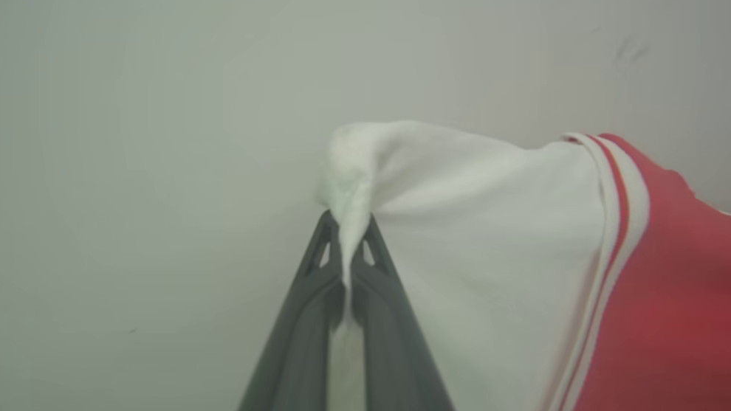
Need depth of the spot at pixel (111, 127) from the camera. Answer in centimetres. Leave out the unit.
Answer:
21.9
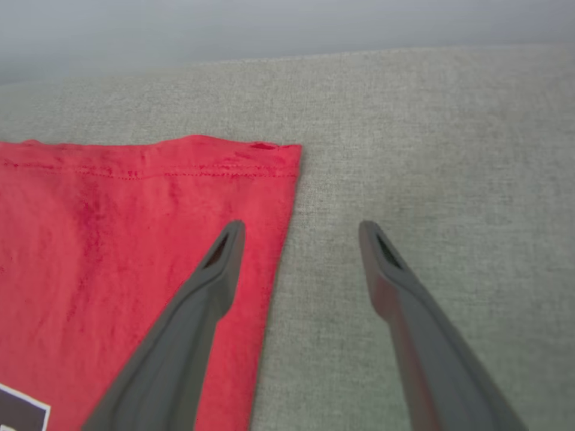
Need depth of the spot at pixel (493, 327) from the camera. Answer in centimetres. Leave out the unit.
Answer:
13.4
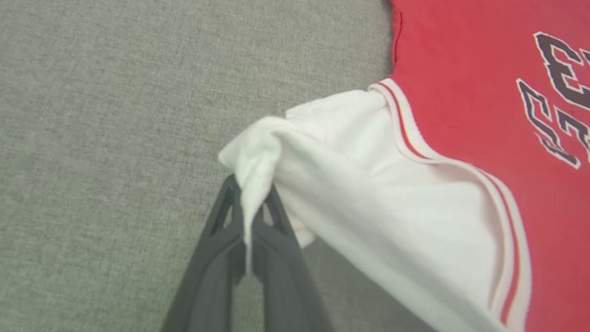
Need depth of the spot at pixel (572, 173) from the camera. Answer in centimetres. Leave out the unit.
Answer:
21.1
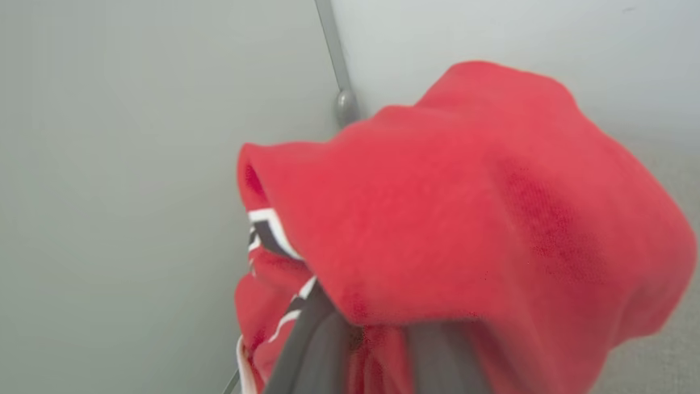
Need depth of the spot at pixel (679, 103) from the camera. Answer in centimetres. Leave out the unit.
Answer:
38.4
